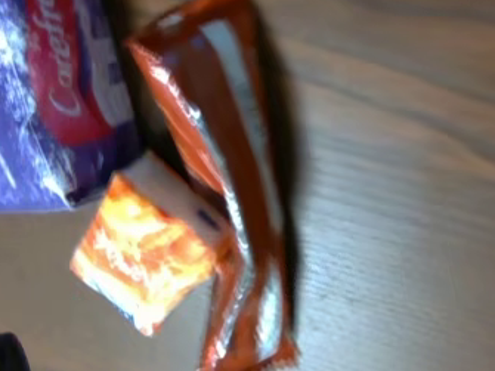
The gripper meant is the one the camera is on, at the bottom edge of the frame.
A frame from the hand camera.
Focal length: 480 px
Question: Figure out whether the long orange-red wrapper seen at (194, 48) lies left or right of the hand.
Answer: left

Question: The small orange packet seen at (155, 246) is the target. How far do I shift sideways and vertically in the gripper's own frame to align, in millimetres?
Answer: left by 40, down by 31

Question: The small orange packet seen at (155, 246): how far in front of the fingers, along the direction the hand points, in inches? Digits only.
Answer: 3.7

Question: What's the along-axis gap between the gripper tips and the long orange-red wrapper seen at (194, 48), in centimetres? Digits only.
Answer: 9.6

